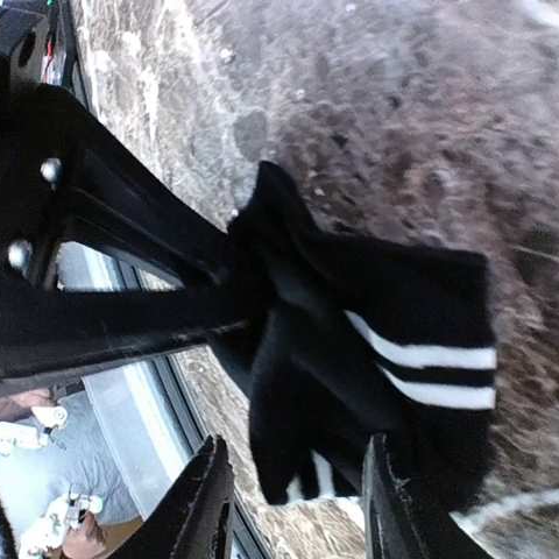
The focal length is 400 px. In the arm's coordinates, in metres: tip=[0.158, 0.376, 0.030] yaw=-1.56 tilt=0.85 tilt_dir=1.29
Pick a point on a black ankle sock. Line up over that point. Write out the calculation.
Black ankle sock: pixel (402, 338)
Going straight down, the gripper lands at: (311, 474)
Error right in the image ≈ 0.015 m
Error up in the image ≈ 0.040 m
Image right, in the arm's axes = (cos(yaw), sin(yaw)) = (cos(-1.56), sin(-1.56)) = (0.011, -1.000)
Image up, in the arm's axes = (-sin(yaw), cos(yaw)) = (1.000, 0.011)
Move = error right × image right + error up × image up = 0.015 × (0.011, -1.000) + 0.040 × (1.000, 0.011) = (0.040, -0.015) m
Goal = tip + move = (0.158, 0.376) + (0.040, -0.015) = (0.198, 0.361) m
Distance to move = √(0.040² + (-0.015)²) = 0.043 m
Lined up before the move (within 0.02 m)? 0.043 ≥ 0.02, so no
